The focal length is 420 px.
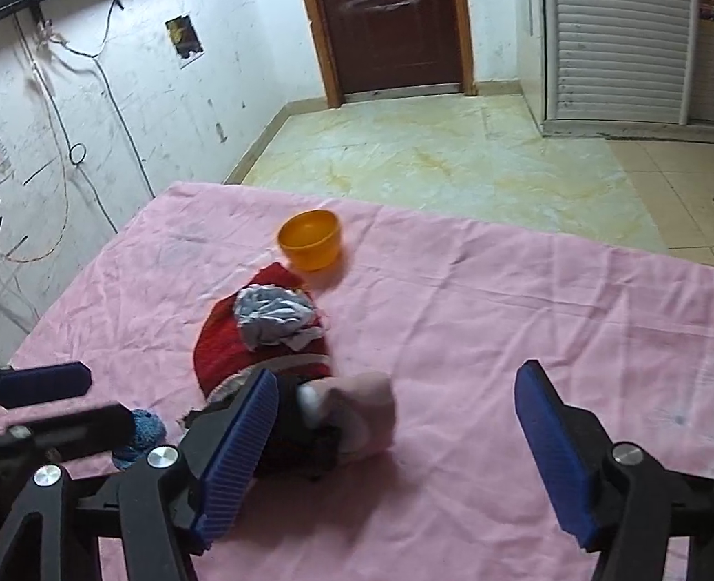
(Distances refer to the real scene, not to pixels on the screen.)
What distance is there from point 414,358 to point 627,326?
0.364 feet

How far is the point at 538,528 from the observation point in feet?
0.439

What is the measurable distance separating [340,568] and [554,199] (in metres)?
1.552

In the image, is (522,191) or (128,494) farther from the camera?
(522,191)

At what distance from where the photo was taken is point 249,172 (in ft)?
6.752

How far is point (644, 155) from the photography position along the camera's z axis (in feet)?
5.001

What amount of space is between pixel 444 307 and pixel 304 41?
2468 millimetres

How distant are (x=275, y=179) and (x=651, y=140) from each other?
1.855 metres

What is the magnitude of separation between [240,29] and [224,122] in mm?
580

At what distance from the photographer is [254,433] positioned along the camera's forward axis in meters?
0.100

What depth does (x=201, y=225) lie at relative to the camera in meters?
0.326

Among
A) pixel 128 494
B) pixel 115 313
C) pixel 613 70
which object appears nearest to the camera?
pixel 128 494

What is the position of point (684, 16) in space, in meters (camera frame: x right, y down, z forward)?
(1.410, -1.186, 1.127)

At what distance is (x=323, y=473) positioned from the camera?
0.154m

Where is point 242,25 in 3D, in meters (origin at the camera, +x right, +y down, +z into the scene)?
(-0.650, -1.401, 1.893)

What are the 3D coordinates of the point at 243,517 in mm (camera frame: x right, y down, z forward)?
(-51, 99, 162)

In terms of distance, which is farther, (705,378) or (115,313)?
(115,313)

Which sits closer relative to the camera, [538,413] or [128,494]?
[128,494]

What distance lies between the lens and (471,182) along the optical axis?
1.607 meters

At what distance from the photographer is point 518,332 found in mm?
199

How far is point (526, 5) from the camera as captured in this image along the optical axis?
1.525 metres

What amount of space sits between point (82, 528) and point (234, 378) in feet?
0.420

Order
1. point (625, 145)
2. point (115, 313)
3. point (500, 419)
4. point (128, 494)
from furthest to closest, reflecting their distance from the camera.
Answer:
point (625, 145)
point (115, 313)
point (500, 419)
point (128, 494)
